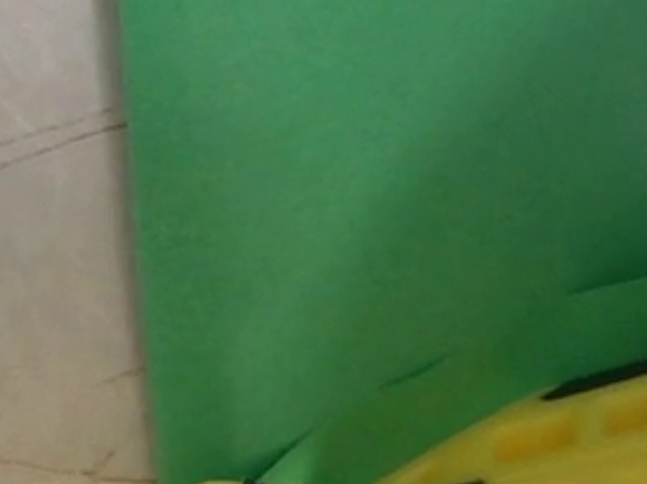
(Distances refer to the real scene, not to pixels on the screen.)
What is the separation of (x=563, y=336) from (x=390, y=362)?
2.9 centimetres

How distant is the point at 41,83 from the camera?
74 mm

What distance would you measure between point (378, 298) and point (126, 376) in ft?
0.100

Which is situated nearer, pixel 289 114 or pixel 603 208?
pixel 289 114

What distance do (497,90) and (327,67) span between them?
2.5 cm

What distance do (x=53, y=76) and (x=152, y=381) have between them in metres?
0.032

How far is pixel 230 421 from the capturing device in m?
0.098

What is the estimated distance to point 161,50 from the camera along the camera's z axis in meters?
0.079

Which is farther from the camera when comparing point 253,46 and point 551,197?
point 551,197

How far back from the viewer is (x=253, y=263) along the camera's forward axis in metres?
0.093

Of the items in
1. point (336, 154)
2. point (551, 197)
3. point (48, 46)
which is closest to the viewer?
point (48, 46)

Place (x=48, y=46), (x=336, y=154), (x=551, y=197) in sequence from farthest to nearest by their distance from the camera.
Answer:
(x=551, y=197) → (x=336, y=154) → (x=48, y=46)

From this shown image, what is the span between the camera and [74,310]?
83 millimetres

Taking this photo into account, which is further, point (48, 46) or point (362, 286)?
point (362, 286)

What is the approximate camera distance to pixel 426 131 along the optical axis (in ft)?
0.333

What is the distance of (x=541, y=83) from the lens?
0.110 metres

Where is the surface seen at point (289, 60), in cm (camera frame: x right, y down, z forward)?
(-0.3, -1.7, 8.8)

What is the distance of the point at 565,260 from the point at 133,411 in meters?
0.061

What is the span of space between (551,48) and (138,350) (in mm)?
59

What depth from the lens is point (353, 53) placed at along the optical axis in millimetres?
92

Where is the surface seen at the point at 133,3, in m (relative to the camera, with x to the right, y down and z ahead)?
(-0.016, -0.020, 0.076)

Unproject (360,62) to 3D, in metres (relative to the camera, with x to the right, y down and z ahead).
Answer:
(0.004, -0.018, 0.093)

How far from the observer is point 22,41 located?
7.2 cm
